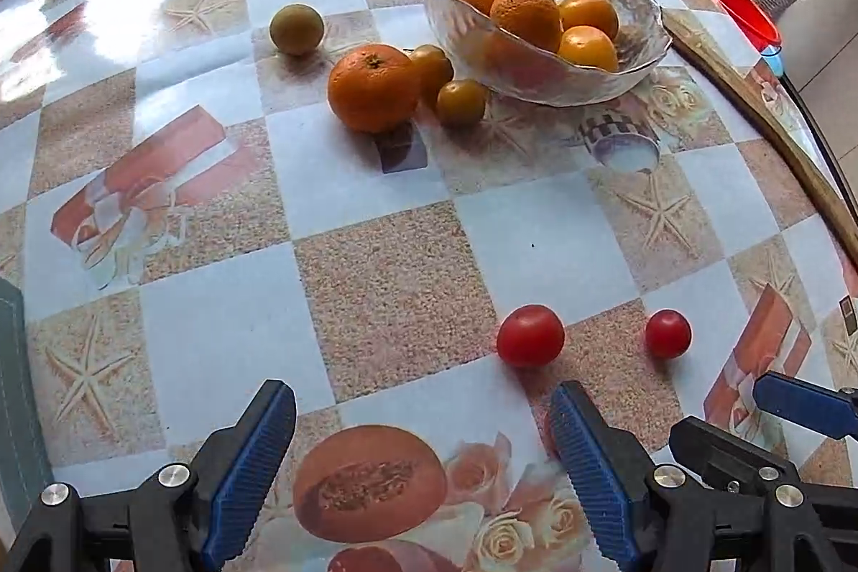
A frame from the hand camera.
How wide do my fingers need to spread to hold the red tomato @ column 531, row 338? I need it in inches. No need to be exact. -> 1
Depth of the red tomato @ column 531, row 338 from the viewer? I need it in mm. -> 145
